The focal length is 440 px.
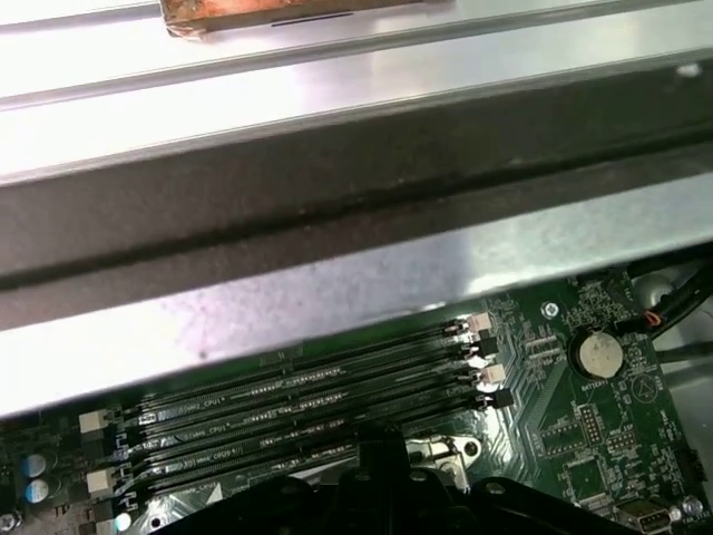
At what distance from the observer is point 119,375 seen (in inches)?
1.40

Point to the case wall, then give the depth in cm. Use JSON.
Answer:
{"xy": [334, 223], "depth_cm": 3.9}

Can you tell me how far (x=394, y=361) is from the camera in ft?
0.603

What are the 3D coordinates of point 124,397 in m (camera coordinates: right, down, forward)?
(-0.088, 0.048, 0.168)

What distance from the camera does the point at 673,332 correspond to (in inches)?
8.58

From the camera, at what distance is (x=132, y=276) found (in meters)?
0.037

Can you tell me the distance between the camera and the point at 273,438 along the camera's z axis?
6.87 inches

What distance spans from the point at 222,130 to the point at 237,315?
0.203m

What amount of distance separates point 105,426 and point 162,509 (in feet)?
0.133

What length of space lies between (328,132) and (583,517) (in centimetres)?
9.4

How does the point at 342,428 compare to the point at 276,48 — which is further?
the point at 276,48

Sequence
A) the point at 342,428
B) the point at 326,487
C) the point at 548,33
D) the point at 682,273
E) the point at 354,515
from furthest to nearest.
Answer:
the point at 548,33 → the point at 682,273 → the point at 342,428 → the point at 326,487 → the point at 354,515

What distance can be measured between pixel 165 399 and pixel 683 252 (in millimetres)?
257

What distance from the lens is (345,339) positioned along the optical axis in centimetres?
18.4

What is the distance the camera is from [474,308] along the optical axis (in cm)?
19.1

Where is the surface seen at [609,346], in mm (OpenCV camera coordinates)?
(111, 32, 190)

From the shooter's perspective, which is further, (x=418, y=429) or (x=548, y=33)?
(x=548, y=33)

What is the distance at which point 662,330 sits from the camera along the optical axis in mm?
211
